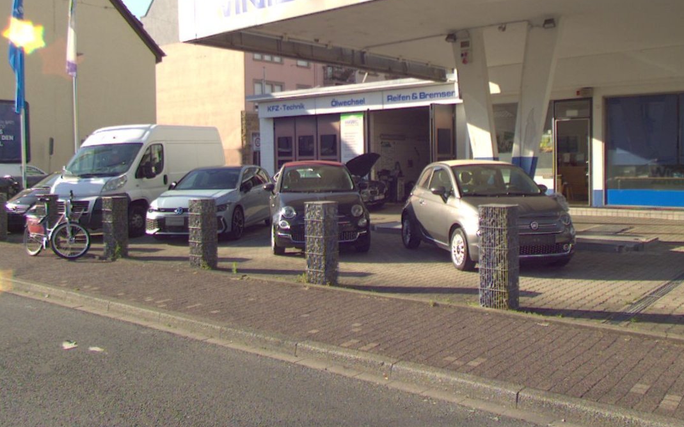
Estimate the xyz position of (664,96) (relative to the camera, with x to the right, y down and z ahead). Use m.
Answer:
(7.86, -2.78, 15.60)

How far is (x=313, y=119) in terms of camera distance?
23.6m

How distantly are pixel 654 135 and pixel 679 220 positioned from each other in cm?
223

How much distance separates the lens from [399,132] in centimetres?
2426

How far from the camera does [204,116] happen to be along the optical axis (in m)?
43.0

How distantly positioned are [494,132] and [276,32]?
179 inches

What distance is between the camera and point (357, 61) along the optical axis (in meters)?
14.9

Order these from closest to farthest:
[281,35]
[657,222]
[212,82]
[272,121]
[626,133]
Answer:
[281,35], [657,222], [626,133], [272,121], [212,82]

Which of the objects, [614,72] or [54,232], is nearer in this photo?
[54,232]

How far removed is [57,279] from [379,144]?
15.7 metres

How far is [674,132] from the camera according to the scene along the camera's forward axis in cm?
1555

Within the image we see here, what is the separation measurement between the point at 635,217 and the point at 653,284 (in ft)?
28.3

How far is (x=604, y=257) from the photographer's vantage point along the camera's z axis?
9972 millimetres

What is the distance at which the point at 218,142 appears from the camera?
16864 millimetres

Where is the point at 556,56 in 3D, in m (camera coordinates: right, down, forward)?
(3.85, -2.75, 11.42)

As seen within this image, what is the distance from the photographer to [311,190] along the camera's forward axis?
10.7 m

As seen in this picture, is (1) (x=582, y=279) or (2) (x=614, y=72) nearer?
(1) (x=582, y=279)

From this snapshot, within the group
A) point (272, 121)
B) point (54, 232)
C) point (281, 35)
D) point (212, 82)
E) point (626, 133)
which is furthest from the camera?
point (212, 82)

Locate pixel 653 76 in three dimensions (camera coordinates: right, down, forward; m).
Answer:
(7.35, -3.16, 15.04)

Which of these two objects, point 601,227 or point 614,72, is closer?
point 601,227

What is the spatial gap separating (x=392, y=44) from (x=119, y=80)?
24203 mm

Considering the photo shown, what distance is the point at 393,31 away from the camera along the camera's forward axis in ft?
40.6

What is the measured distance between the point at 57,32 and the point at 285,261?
26.3 m
